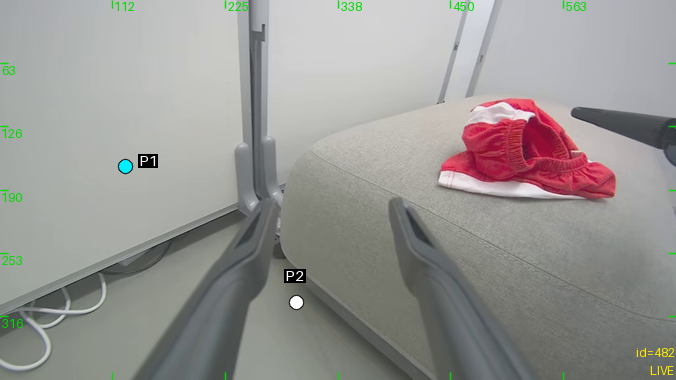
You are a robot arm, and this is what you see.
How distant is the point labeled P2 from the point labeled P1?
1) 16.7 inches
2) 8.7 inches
1) 16.7 inches
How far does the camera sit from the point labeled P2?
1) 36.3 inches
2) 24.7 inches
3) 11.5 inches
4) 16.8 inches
2) 24.7 inches
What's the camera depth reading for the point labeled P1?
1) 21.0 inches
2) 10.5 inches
1) 21.0 inches
